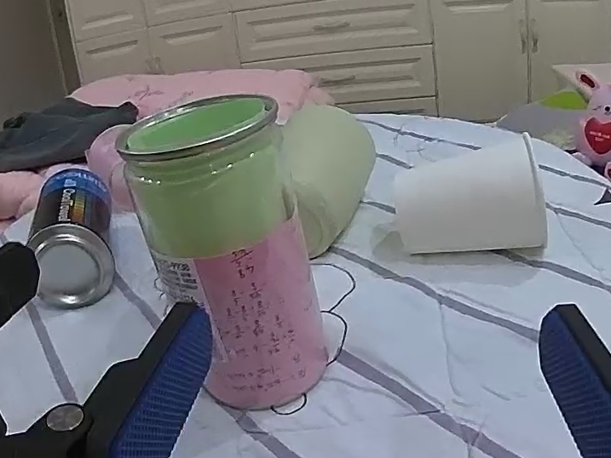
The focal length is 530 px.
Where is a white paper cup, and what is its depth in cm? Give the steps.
Position in the image: (475, 201)
Opposite edges: (395, 219), (541, 188)
Apparent size = sqrt((541 - 395)^2 + (219 - 188)^2) = 149 px
Physical size ≈ 8.7 cm
Depth = focal length * physical size / apparent size = 530 * 8.7 / 149 = 30.9 cm
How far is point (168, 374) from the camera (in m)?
0.09
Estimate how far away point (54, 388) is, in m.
0.23
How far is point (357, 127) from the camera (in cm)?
38.9
